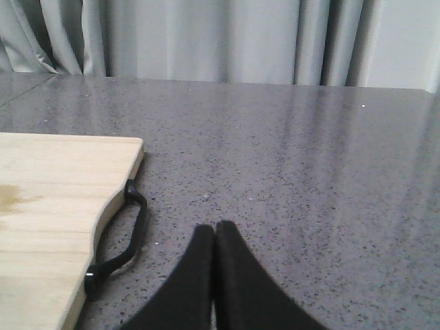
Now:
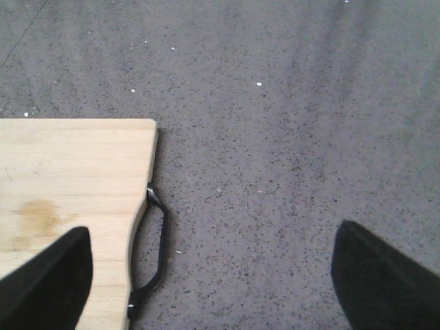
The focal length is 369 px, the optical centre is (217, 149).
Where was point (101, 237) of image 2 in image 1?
[67, 213]
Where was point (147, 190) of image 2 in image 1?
[127, 185]
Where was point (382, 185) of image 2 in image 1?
[382, 198]
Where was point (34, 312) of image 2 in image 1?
on the gripper
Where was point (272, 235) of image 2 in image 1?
[265, 232]
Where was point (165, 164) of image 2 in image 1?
[149, 176]
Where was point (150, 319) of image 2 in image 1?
[113, 300]
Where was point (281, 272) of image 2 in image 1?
[277, 262]
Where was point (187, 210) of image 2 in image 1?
[168, 209]
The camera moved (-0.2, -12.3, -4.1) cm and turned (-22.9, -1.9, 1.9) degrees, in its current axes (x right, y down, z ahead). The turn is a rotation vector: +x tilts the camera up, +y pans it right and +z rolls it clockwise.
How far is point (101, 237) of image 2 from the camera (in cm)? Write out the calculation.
In image 1: (67, 213)
Lens distortion: small
With the camera's turn undone = (67, 213) rotated by (22.9, 1.9, -1.9) degrees = (80, 68)
Disparity in y = 68 - 237 = -169 px
Pixels from centre = 68 - 149 = -81 px
Depth = (focal length × move down - pixels from centre × move ahead) / disparity = (369 × (-12.3) - (-81) × (-4.1)) / (-169) = (-4538.7 - 332.1) / (-169) = -4870.8 / (-169) = 28.8 cm
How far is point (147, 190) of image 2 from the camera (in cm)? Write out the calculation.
In image 1: (127, 185)
Lens distortion: small
With the camera's turn undone = (127, 185) rotated by (22.9, 1.9, -1.9) degrees = (135, 37)
Disparity in y = 37 - 190 = -153 px
Pixels from centre = 37 - 149 = -112 px
Depth = (focal length × move down - pixels from centre × move ahead) / disparity = (369 × (-12.3) - (-112) × (-4.1)) / (-153) = (-4538.7 - 459.2) / (-153) = -4997.9 / (-153) = 32.7 cm
